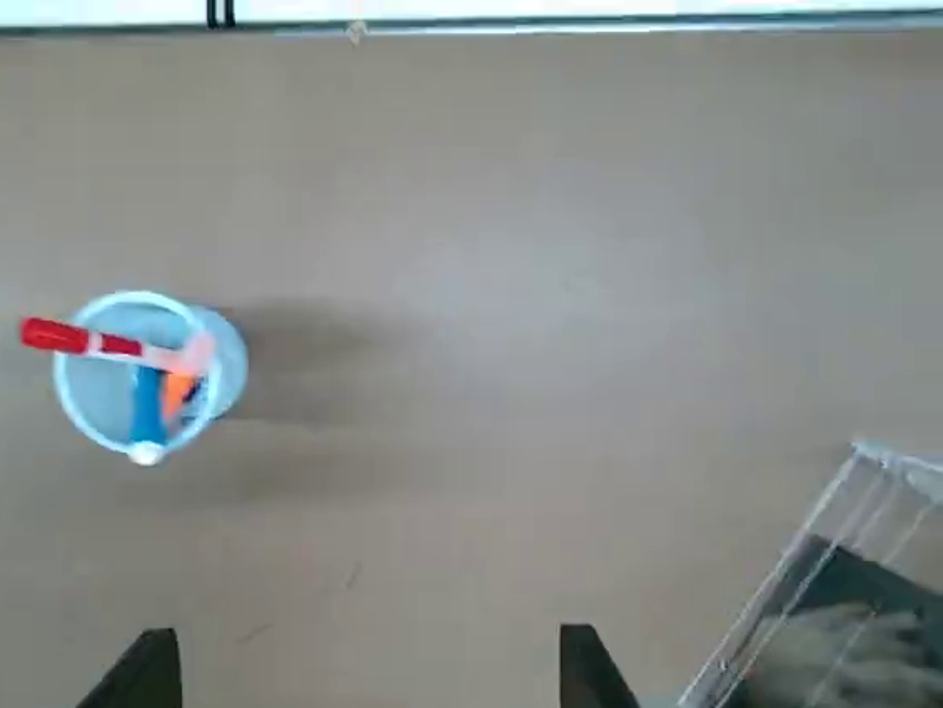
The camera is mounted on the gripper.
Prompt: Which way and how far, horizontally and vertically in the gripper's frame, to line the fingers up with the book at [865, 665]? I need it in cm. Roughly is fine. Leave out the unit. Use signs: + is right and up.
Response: (+29, -14)

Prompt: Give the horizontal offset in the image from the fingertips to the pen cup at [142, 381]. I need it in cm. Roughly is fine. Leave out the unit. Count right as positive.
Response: -15

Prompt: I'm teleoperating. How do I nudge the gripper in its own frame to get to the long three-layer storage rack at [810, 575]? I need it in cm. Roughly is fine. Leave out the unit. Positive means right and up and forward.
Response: (+30, -11, +30)

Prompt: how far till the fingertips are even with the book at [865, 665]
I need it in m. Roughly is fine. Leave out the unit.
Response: 0.23

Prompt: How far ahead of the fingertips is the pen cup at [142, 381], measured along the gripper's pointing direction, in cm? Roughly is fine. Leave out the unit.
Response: 23

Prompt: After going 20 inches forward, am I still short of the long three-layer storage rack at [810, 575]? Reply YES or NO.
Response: NO

